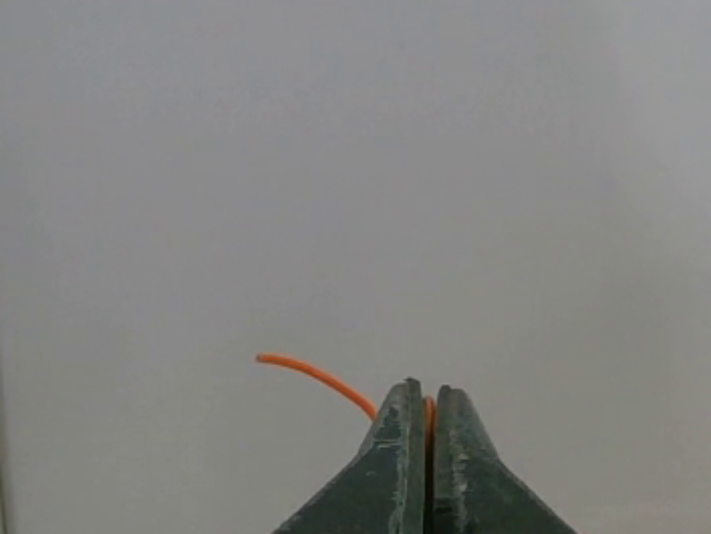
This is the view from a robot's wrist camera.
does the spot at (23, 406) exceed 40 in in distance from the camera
no
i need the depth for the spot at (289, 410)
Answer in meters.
0.440 m
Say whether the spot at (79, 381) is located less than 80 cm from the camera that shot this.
yes
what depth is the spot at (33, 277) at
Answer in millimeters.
397 mm
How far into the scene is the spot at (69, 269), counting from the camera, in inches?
15.6 in
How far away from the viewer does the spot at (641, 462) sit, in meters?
0.472 m
